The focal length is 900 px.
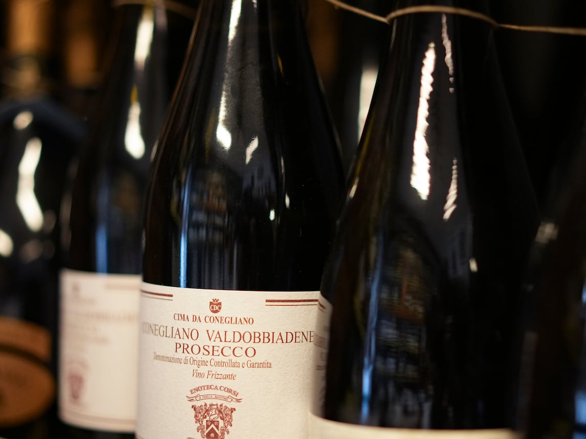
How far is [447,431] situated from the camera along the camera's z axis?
0.42 m

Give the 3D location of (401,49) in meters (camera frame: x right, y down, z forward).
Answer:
(0.06, -0.10, 0.52)

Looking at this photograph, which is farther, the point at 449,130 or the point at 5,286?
the point at 5,286

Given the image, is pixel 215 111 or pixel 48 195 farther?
pixel 48 195

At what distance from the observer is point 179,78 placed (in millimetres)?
644

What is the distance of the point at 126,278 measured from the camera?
0.66m

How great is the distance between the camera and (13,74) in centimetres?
88

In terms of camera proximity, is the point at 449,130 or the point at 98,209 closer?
the point at 449,130

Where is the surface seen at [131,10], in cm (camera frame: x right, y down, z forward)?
(-14, -18, 78)

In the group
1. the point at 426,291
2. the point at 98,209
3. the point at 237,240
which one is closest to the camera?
the point at 426,291

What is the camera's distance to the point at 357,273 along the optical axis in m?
0.49

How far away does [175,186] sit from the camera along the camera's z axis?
58 cm

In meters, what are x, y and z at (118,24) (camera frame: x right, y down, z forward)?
(-0.16, -0.18, 0.82)

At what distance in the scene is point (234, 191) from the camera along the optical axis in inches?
22.0

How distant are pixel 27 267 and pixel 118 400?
8.1 inches

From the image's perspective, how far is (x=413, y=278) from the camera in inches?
18.2

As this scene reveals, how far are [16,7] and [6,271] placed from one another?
0.25 metres

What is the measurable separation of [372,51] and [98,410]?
48 centimetres

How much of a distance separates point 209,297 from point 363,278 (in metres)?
0.09

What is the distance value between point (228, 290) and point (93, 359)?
20 centimetres

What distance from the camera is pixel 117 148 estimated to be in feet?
2.50

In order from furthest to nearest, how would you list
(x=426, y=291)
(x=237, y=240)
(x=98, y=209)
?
(x=98, y=209), (x=237, y=240), (x=426, y=291)

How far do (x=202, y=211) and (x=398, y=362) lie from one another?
17 cm
